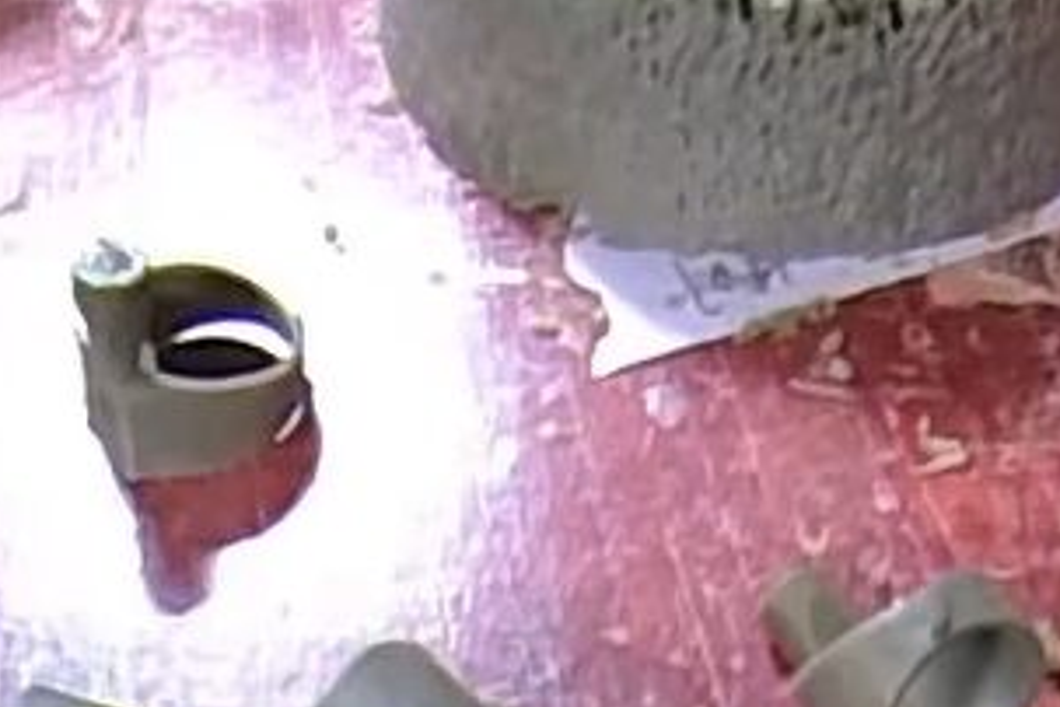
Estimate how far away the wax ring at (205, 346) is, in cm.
23.8
